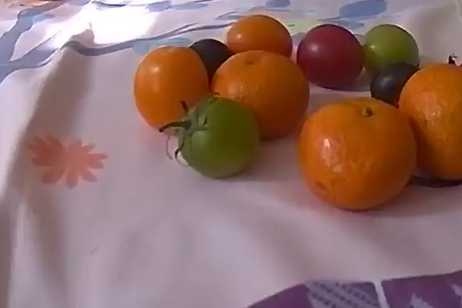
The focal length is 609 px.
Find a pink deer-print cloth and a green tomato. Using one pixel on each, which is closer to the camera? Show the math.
Pink deer-print cloth: pixel (104, 263), depth ≈ 17.6 cm
Green tomato: pixel (222, 137), depth ≈ 19.9 cm
Depths: 17.6 < 19.9
Closer to the camera: pink deer-print cloth
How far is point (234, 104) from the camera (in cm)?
20.5
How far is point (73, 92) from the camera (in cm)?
25.8
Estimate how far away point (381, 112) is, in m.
0.190
